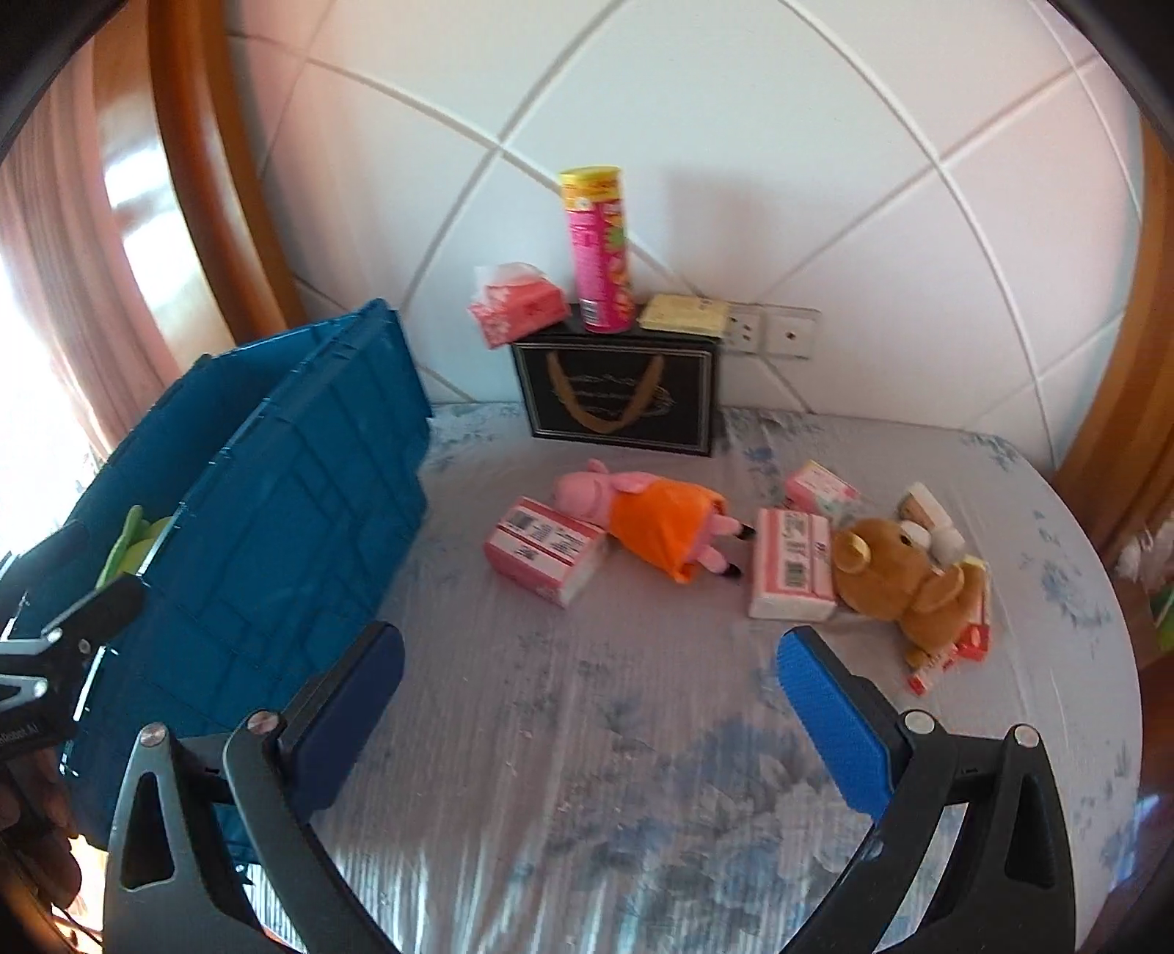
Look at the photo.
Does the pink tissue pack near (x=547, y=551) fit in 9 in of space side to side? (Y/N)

Y

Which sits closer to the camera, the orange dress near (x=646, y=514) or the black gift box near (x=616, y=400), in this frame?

the orange dress

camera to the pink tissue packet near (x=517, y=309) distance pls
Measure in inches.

21.0 in

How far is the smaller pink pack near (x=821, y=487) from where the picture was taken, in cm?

50.0 cm

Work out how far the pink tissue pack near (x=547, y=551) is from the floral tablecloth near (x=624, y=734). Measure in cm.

20.9 cm

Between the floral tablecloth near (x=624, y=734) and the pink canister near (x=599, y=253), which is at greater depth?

the pink canister

